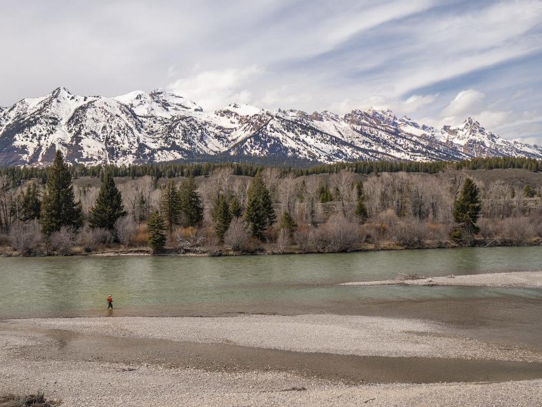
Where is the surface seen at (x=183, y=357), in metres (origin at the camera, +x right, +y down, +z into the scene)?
(-4.68, 8.30, 20.91)

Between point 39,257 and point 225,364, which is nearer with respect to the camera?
point 225,364

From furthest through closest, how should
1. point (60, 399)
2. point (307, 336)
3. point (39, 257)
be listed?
point (39, 257), point (307, 336), point (60, 399)

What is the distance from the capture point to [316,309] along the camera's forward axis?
3135 centimetres

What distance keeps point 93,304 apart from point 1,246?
176 ft

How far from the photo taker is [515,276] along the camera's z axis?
42519mm

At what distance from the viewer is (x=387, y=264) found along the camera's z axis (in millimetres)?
56253

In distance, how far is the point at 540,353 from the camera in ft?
68.1

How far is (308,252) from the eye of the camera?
71986 millimetres

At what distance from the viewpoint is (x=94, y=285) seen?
43.0 metres

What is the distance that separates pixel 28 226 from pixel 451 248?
272 feet

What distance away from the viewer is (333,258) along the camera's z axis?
210 feet

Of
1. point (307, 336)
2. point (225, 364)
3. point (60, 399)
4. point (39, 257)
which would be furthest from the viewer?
point (39, 257)

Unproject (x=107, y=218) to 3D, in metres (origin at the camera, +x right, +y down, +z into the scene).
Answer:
(-33.10, 3.06, 78.73)

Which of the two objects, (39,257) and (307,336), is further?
(39,257)

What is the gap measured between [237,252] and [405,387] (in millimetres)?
55323

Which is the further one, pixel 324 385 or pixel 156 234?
pixel 156 234

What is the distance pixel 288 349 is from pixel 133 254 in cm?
5568

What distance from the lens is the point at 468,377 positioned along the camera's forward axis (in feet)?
58.9

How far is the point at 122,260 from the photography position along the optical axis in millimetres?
64702

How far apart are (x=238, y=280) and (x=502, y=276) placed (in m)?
29.6

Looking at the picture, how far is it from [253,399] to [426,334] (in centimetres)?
1358

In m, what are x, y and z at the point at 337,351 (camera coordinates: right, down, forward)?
(3.68, 8.23, 21.53)
